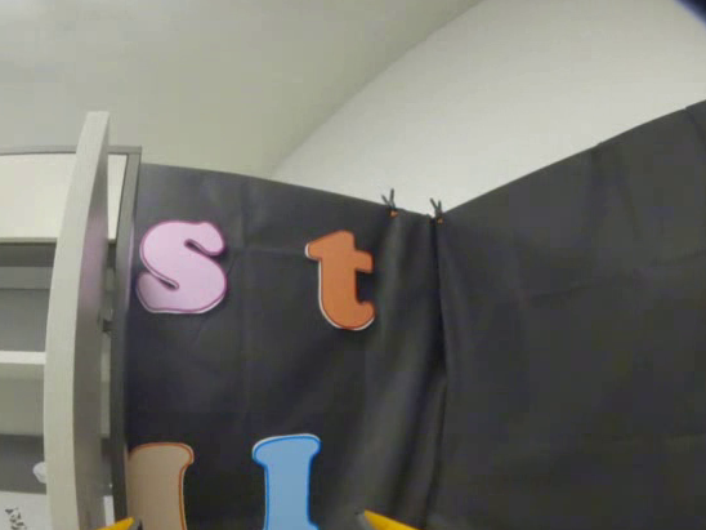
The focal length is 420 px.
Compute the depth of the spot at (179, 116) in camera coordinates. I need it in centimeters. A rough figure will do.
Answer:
177 cm
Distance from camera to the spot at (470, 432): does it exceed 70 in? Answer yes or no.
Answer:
no
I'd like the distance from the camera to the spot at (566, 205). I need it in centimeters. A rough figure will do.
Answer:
86 cm
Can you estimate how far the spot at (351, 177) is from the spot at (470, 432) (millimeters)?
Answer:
1165 mm
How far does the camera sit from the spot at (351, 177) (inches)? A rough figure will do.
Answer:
65 in
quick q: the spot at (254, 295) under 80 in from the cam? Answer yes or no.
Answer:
yes
